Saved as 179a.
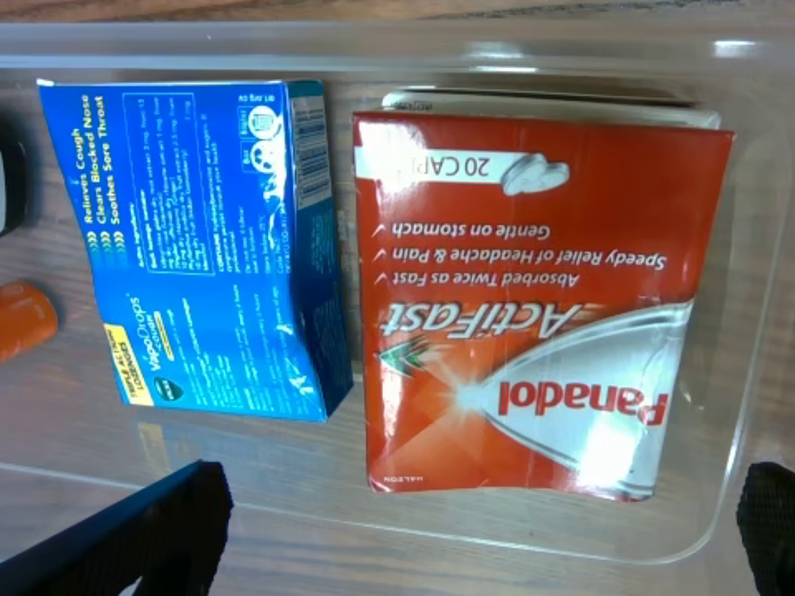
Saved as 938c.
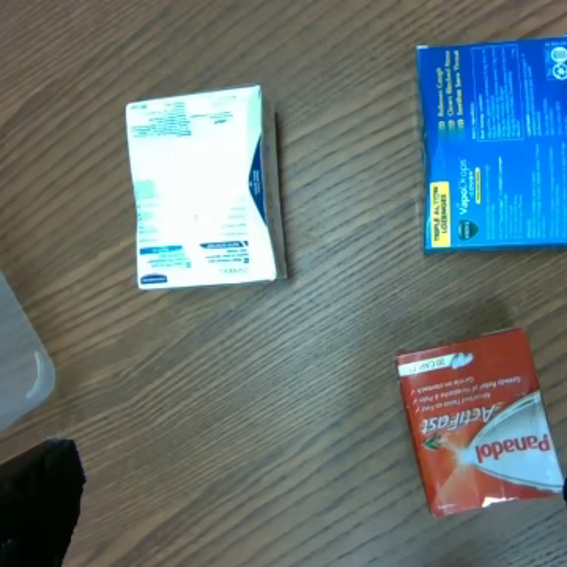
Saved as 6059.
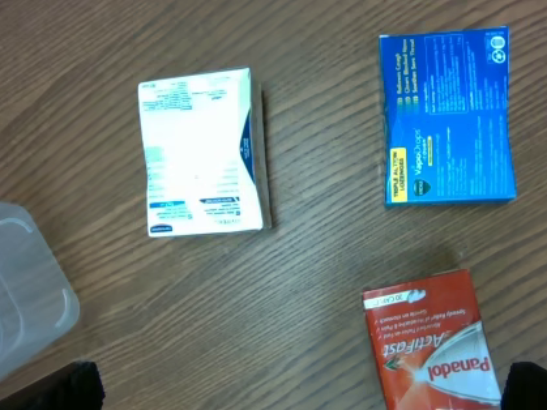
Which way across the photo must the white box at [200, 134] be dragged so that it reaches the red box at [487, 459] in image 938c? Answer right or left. Right.
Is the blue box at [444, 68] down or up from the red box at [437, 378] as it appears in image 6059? Up.
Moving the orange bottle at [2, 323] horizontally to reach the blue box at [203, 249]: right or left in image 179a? Right.
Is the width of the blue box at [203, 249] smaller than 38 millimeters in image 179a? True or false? False.
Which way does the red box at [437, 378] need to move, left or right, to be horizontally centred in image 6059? Left.
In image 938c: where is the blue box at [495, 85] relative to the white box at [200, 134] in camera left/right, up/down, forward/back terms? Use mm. Right by 161 millimeters; up by 22 millimeters; back by 14 millimeters.
